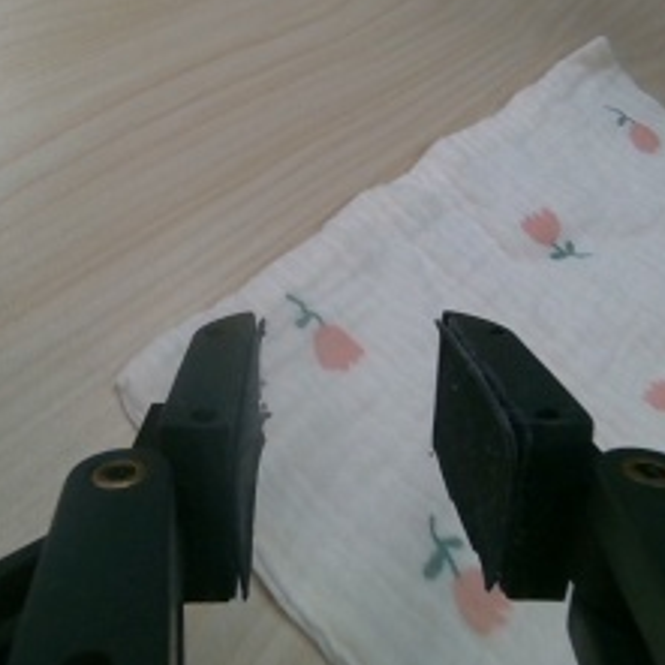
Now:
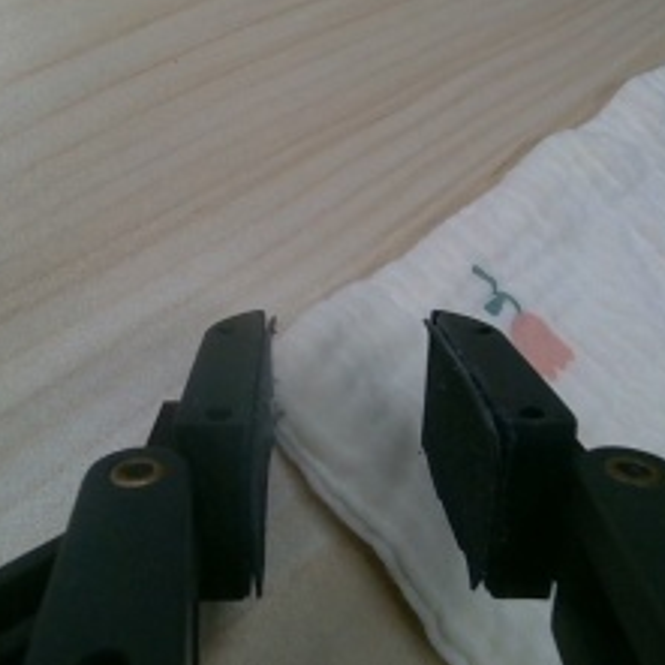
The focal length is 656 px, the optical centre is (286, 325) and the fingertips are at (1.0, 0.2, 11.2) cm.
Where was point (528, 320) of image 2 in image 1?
[330, 330]
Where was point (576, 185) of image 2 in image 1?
[380, 227]
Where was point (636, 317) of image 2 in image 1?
[416, 322]
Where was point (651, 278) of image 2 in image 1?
[434, 292]
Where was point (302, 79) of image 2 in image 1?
[172, 165]
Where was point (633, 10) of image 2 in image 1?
[451, 81]
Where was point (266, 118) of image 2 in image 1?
[141, 198]
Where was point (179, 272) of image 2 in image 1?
[68, 316]
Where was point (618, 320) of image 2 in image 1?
[402, 325]
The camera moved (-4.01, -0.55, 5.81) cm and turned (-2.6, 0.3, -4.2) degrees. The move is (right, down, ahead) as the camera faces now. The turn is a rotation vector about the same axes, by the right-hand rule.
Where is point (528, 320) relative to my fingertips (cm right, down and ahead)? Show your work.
Same point in image 1: (330, 330)
Lens distortion: small
Corrected for the turn = (330, 330) rotated by (2.6, -0.3, 4.2) degrees = (327, 303)
Disparity in x = 327 − 528 = -201 px
Pixels from centre = 327 − 286 = 41 px
Depth = (focal length × move right − pixels from centre × move ahead) ÷ disparity = (656 × (-4.01) − 41 × 5.81) ÷ (-201) = (-2630.56 − 238.21) ÷ (-201) = -2868.77 ÷ (-201) = 14.3 cm
Right of the camera = (x − centre x) × depth ÷ focal length = (528 − 286) × 14.3 ÷ 656 = 5.3 cm
Down from the camera = (y − centre y) × depth ÷ focal length = (320 − 325) × 14.3 ÷ 656 = -0.1 cm
Offset = (right, down, depth) − fingertips = (5.3, -0.1, 14.3) − (1.0, 0.2, 11.2) = (4.3, -0.3, 3.1) cm
Between the fingers? no
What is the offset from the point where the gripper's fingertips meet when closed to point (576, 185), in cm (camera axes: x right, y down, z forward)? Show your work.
Same point in image 1: (380, 227)
Lens distortion: small
Corrected for the turn = (380, 227) rotated by (2.6, -0.3, 4.2) degrees = (385, 204)
Disparity in x = 385 − 576 = -191 px
Pixels from centre = 385 − 286 = 99 px
Depth = (focal length × move right − pixels from centre × move ahead) ÷ disparity = (656 × (-4.01) − 99 × 5.81) ÷ (-191) = (-2630.56 − 575.19) ÷ (-191) = -3205.75 ÷ (-191) = 16.8 cm
Right of the camera = (x − centre x) × depth ÷ focal length = (576 − 286) × 16.8 ÷ 656 = 7.4 cm
Down from the camera = (y − centre y) × depth ÷ focal length = (185 − 325) × 16.8 ÷ 656 = -3.6 cm
Offset = (right, down, depth) − fingertips = (7.4, -3.6, 16.8) − (1.0, 0.2, 11.2) = (6.4, -3.8, 5.6) cm
Between the fingers? no
